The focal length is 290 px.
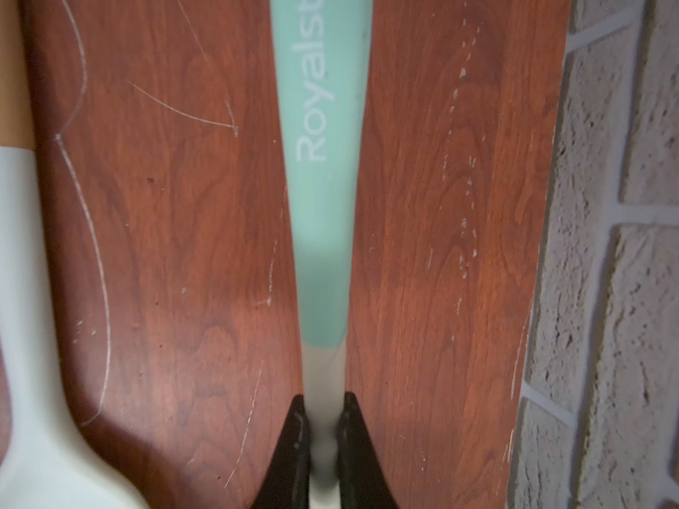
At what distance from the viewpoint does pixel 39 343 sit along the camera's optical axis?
10.2 cm

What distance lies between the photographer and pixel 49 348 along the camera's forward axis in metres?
0.105

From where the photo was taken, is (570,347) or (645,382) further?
(570,347)

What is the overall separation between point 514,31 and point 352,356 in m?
0.197

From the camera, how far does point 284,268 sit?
0.137 metres

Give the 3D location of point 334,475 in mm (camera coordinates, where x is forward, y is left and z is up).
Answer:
(80, 2, -57)

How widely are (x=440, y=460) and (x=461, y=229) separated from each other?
0.481 ft

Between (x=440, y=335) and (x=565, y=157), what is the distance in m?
0.153

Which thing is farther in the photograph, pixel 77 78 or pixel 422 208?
pixel 422 208

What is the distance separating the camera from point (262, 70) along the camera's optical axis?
0.120 meters

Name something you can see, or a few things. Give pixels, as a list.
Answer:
- mint-handled cream spatula [323,198]

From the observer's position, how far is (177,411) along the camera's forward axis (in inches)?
5.14

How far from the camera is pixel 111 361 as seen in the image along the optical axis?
0.387 feet

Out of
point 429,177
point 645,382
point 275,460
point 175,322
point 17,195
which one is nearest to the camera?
point 275,460

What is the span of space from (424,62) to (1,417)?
0.239m

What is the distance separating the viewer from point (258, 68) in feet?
0.393

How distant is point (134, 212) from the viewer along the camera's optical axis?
0.369ft

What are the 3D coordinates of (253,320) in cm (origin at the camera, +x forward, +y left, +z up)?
(13.6, 4.2, -3.0)
